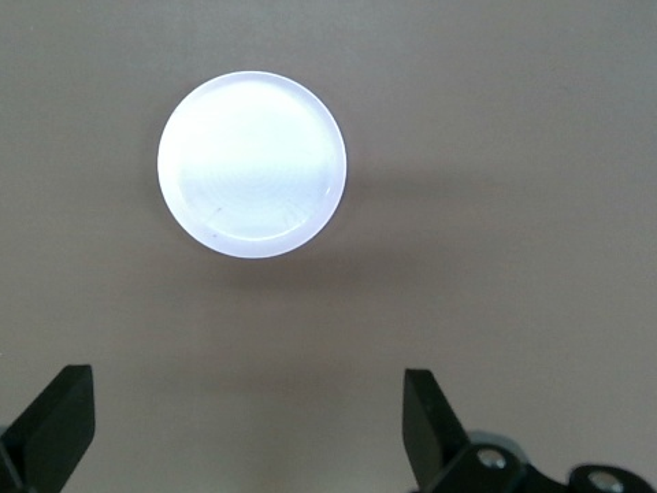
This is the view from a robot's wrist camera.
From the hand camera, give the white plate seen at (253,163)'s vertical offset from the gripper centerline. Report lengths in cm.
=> A correction of 4.2 cm up.
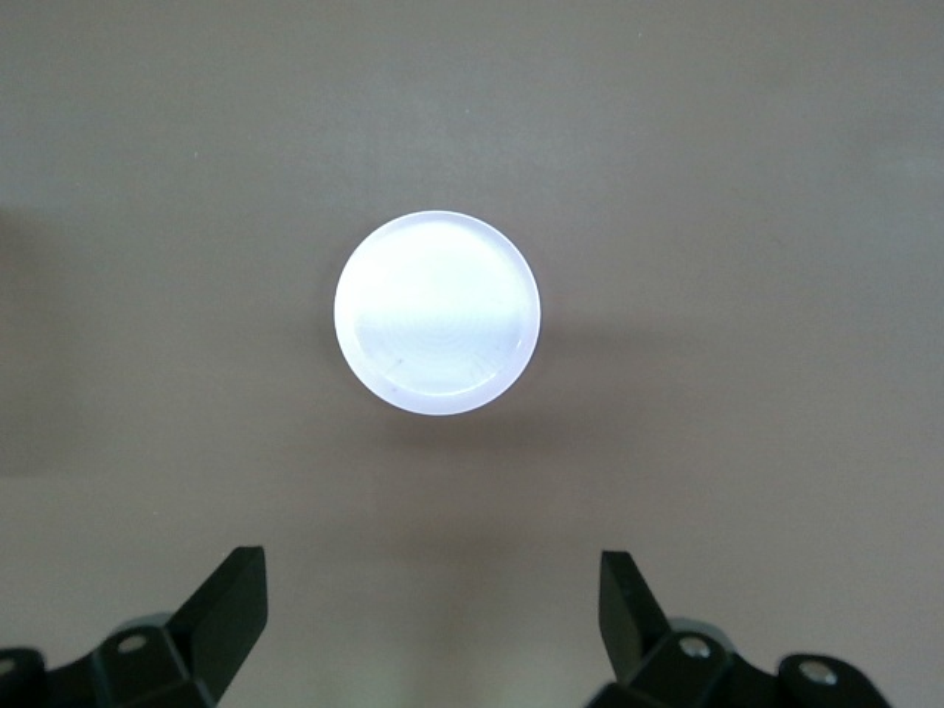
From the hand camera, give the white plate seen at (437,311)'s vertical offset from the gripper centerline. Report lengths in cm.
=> A correction of 5.8 cm up.
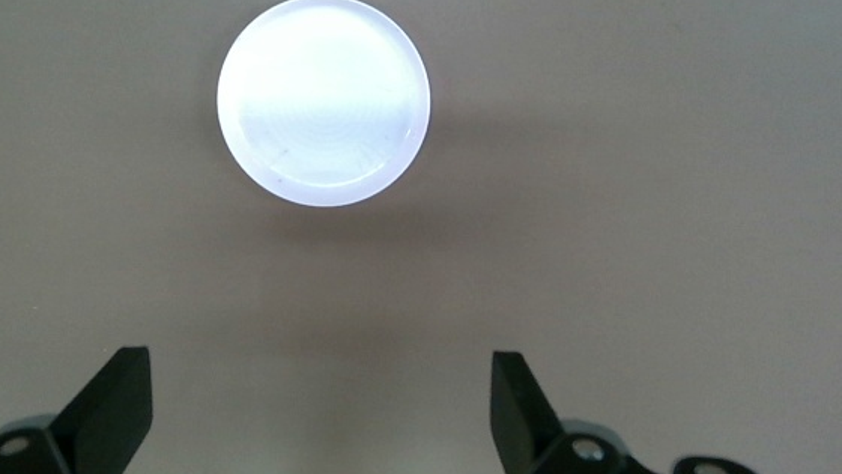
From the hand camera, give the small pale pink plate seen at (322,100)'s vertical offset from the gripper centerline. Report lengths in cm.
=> A correction of 6.5 cm up.
